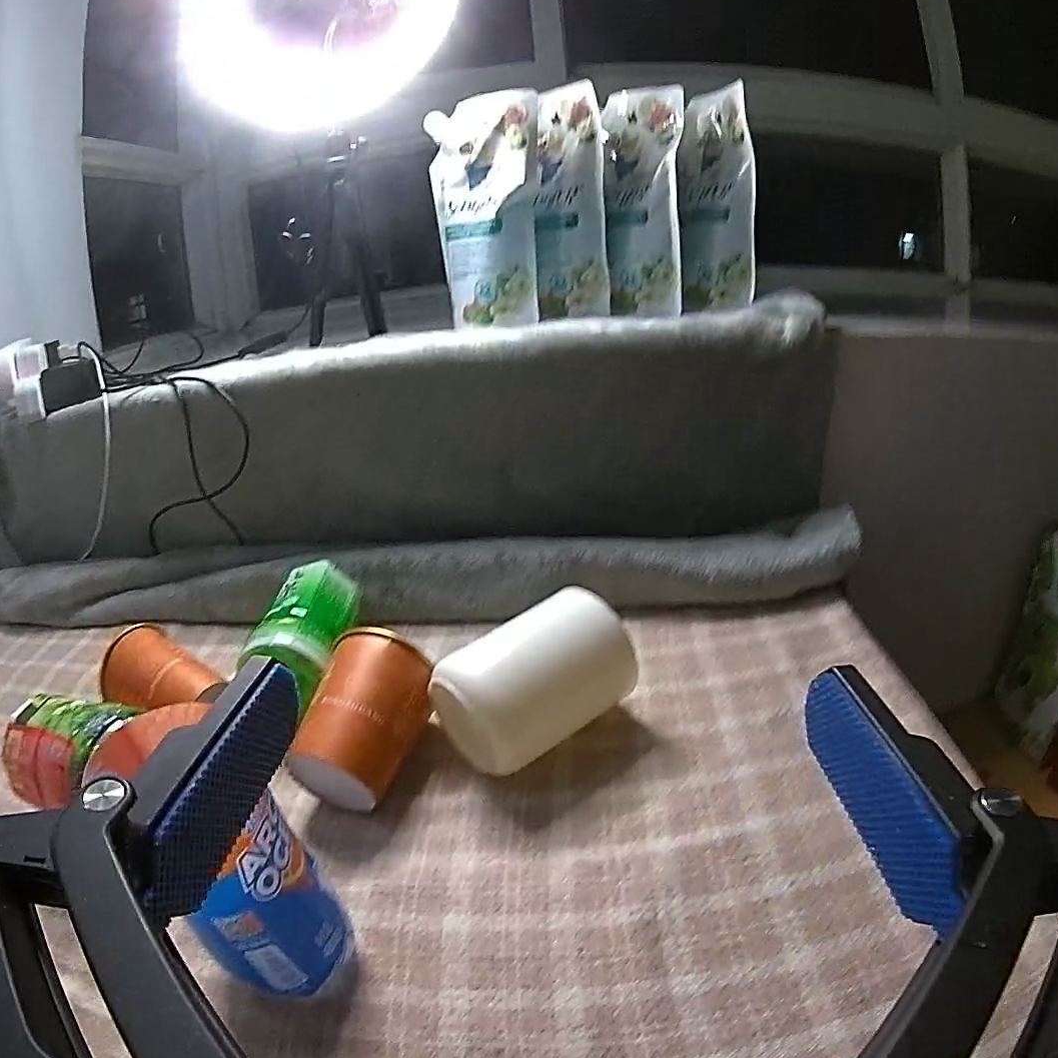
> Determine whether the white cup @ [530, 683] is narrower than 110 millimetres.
Yes
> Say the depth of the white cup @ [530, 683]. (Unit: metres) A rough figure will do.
Approx. 0.29 metres
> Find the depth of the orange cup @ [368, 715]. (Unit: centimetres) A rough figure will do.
Approx. 28 centimetres
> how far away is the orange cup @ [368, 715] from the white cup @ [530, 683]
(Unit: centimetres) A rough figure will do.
Approx. 8 centimetres
